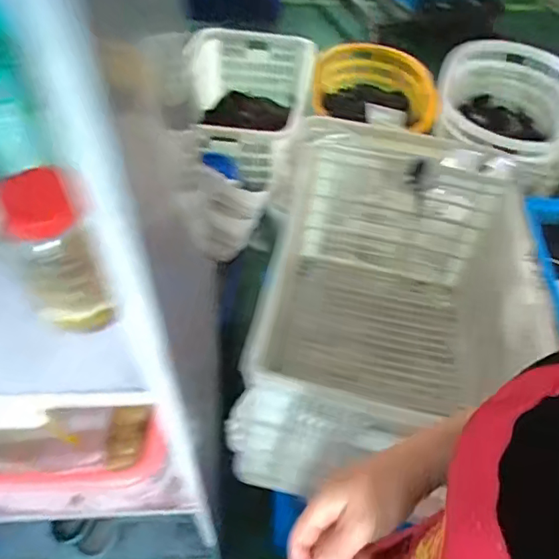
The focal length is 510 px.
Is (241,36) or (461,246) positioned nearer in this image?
(461,246)

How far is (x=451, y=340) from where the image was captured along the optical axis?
1062mm

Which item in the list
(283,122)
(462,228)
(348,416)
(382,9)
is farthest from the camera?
(382,9)

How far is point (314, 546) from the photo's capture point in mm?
403

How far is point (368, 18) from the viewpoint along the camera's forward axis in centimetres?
241.1

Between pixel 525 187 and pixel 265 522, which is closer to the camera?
pixel 265 522

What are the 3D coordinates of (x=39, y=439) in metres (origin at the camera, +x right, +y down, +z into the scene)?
(-0.350, 0.233, 0.746)

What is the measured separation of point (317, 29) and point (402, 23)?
47.8cm

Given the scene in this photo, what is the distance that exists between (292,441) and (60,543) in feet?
2.182

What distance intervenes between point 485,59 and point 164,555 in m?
1.745

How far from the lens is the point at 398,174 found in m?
1.015

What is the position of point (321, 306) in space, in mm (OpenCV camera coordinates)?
(92, 59, 1115)

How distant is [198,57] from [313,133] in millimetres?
583

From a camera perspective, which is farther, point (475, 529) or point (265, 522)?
point (265, 522)

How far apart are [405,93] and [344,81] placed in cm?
23.4

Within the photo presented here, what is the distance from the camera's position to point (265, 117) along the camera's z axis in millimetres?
2038

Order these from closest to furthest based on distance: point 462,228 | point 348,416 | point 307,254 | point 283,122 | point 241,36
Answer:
point 348,416, point 462,228, point 307,254, point 241,36, point 283,122

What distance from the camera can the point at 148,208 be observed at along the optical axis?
112.5cm

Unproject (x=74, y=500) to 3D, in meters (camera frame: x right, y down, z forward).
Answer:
(-0.314, 0.338, 0.781)

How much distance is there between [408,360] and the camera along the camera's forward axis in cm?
102.3

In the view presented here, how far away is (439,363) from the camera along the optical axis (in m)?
1.020

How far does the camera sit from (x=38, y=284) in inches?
17.75

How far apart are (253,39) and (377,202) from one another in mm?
1039
